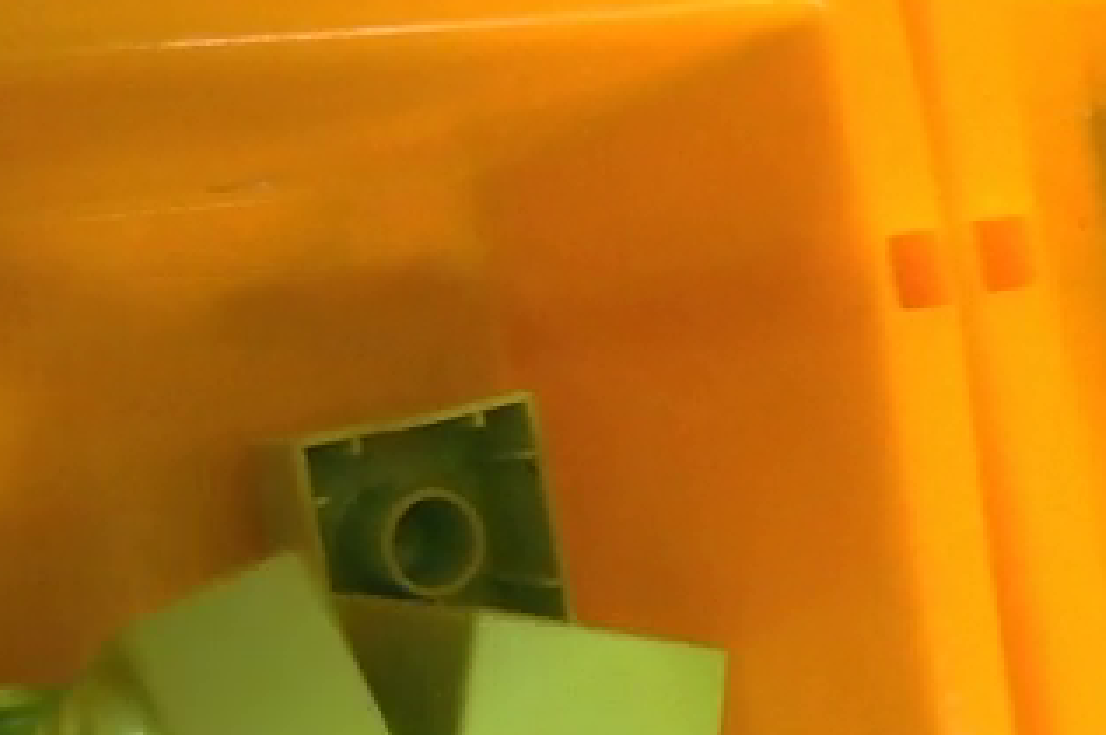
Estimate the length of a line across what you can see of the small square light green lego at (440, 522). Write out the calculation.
True span ≈ 3.1 cm
Edge pixels: (295, 548), (547, 504)
Span in pixels = √((547 − 295)² + (548 − 504)²) = 256 px
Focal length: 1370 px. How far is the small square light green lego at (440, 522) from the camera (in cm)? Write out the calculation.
Depth = focal length × true span ÷ span in pixels = 1370 × 3.1 ÷ 256 = 16.6 cm
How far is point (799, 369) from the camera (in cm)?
13.4
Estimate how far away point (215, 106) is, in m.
0.12
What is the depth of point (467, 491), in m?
0.17
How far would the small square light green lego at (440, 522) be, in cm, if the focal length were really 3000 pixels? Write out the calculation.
Depth = focal length × true span ÷ span in pixels = 3000 × 3.1 ÷ 256 = 36.3 cm
